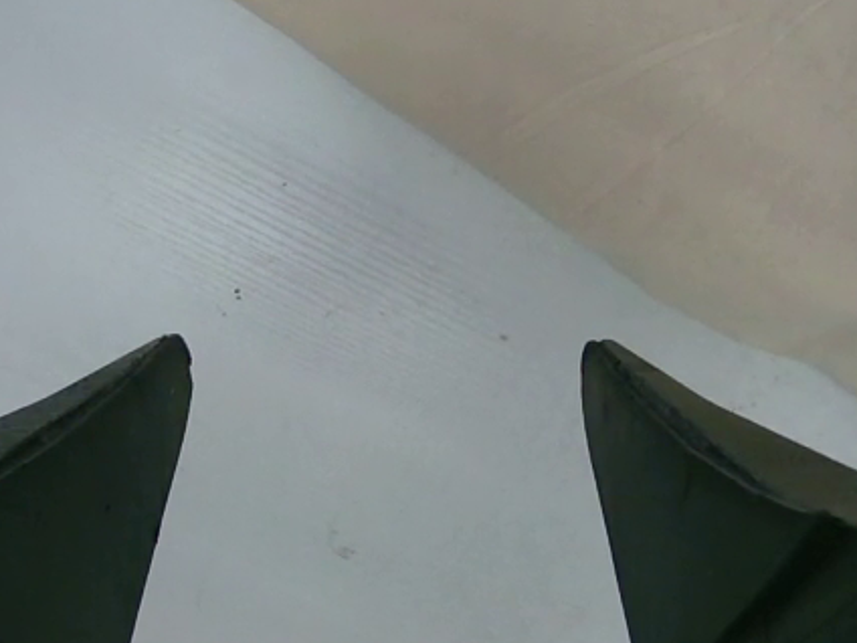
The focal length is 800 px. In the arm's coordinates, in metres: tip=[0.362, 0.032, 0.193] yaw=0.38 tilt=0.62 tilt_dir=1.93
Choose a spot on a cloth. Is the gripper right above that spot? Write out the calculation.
Cloth: pixel (684, 31)
Spot straight below the gripper: (400, 188)
Error right in the picture ≈ 0.107 m
Error up in the picture ≈ 0.062 m
Picture right, in the arm's axes = (cos(yaw), sin(yaw)) = (cos(0.38), sin(0.38)) = (0.929, 0.371)
Picture up, in the arm's axes = (-sin(yaw), cos(yaw)) = (-0.371, 0.929)
Move = error right · picture right + error up · picture up = 0.107 · (0.929, 0.371) + 0.062 · (-0.371, 0.929) = (0.076, 0.097) m
Target = tip + move = (0.362, 0.032) + (0.076, 0.097) = (0.438, 0.129) m
Distance to move = √(0.076² + 0.097²) = 0.123 m
Lined up (within 0.02 m)? 0.123 ≥ 0.02, so no
